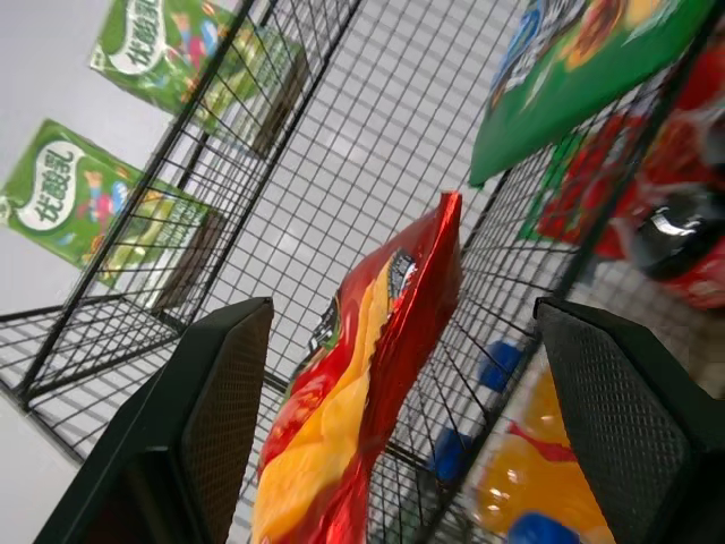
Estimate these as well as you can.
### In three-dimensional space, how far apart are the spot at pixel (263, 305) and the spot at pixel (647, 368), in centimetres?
Looks like 8.9 cm.

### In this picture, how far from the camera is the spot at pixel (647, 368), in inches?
Estimated at 2.8 in.

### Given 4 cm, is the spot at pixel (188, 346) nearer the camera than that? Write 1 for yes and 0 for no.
0

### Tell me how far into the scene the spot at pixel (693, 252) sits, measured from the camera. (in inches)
It's roughly 10.1 in from the lens.

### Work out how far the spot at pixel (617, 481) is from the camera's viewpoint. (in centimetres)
7.3 cm or so.

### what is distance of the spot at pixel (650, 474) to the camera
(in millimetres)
Around 65 mm.

